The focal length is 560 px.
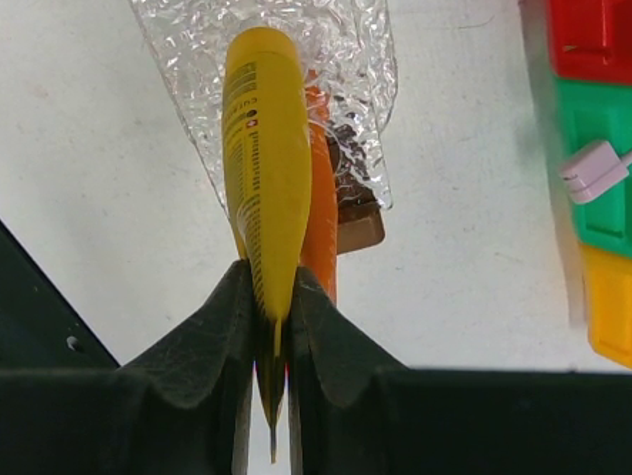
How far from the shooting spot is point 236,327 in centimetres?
9.7

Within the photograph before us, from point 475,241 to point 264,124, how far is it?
264 mm

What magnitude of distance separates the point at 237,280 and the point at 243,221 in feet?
0.066

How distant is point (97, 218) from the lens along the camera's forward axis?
0.336 m

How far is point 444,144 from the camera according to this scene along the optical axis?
13.05 inches

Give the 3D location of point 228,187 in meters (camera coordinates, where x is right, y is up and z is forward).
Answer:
(-0.023, 0.013, 0.150)

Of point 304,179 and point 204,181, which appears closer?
point 304,179

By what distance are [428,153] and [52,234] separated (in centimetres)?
23.5

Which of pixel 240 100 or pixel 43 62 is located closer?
pixel 240 100

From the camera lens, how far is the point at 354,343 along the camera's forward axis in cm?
9.1

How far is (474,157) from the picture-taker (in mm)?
341

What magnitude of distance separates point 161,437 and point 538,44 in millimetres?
308

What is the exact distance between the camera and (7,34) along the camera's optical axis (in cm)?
25.6

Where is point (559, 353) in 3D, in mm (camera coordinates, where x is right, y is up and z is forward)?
(202, -95, 484)

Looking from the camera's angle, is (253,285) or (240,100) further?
(240,100)

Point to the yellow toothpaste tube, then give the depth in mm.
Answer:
[266,149], 149 mm

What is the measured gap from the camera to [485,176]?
35.1 cm

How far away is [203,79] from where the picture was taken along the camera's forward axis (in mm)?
209
